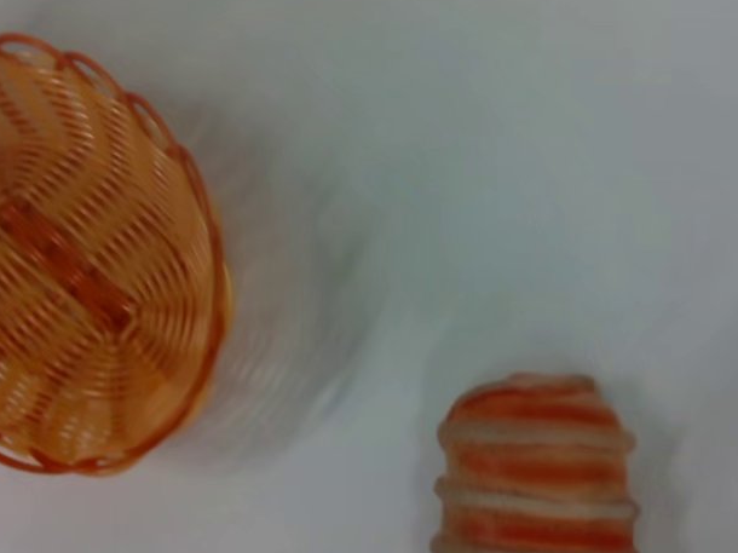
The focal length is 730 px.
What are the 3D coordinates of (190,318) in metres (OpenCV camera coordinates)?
(-0.066, 0.016, 0.272)

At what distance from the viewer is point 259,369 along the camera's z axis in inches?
11.01

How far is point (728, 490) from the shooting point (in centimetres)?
24.0

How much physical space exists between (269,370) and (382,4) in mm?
160

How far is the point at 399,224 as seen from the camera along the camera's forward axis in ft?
0.932

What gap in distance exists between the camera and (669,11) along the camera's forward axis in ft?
0.935

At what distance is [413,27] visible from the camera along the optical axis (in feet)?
0.999

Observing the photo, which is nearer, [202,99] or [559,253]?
[559,253]

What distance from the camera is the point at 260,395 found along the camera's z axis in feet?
0.908

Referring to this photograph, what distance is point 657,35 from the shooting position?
28.4cm

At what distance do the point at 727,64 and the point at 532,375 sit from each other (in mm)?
139

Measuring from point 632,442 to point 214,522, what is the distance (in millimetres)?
148

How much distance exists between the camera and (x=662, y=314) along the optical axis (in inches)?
10.14

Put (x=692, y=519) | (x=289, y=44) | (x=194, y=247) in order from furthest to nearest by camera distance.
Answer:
(x=289, y=44), (x=194, y=247), (x=692, y=519)

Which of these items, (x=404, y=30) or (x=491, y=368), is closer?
(x=491, y=368)

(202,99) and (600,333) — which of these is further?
(202,99)

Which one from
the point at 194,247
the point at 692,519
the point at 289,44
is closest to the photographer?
the point at 692,519

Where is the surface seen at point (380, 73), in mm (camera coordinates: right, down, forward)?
(5, -84, 302)

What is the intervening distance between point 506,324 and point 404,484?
0.221 feet

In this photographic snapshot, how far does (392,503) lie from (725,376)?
121 mm

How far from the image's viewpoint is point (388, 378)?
26.9 centimetres

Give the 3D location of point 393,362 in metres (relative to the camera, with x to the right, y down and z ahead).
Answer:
(0.009, 0.032, 0.271)

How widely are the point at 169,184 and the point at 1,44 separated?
0.086 metres
